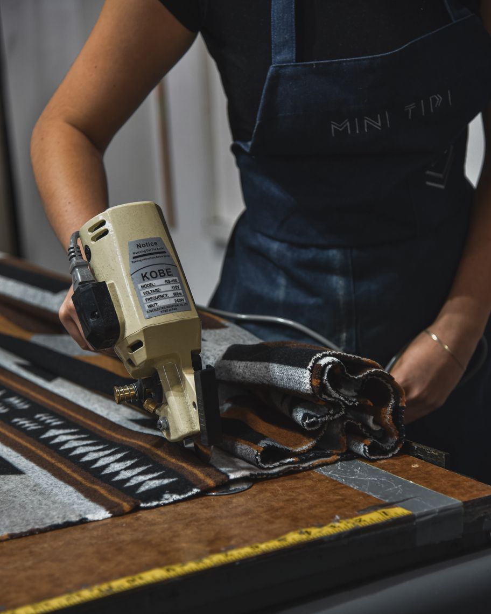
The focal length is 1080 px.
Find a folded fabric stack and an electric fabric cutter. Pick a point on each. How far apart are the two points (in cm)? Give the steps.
Folded fabric stack: at (299, 399), depth: about 106.3 cm
Electric fabric cutter: at (145, 318), depth: about 98.9 cm
Gap in the image plane: about 16.5 cm
Depth gap = 106.3 - 98.9 = 7.4 cm
Straight-line distance = sqrt(gap in the image plane^2 + depth gap^2) = sqrt(16.5^2 + 7.4^2) = 18.1 cm
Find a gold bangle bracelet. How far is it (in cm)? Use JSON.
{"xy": [445, 347], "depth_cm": 119.0}
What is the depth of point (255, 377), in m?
1.085
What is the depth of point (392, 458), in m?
1.048
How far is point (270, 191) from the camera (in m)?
1.225
